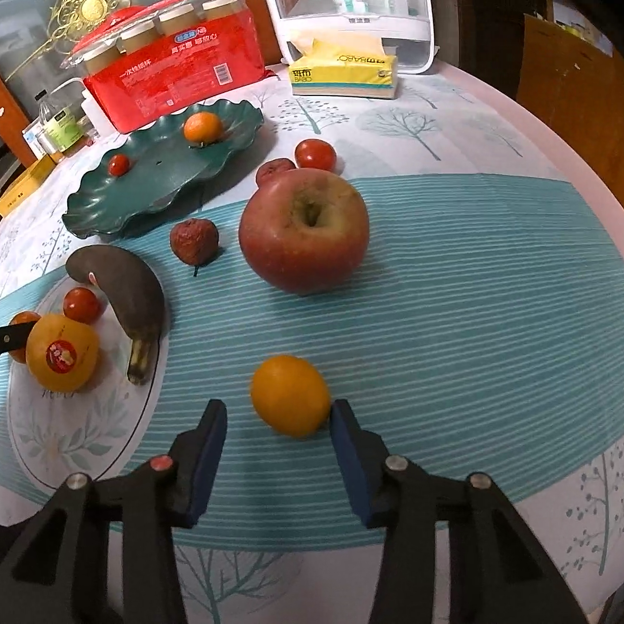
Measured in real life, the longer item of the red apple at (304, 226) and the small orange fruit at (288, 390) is the red apple.
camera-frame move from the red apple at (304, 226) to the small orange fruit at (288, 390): 0.007 metres to the left, 0.068 metres down and 0.007 metres back
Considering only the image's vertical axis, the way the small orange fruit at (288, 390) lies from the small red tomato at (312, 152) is down.
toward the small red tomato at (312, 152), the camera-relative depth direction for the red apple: farther
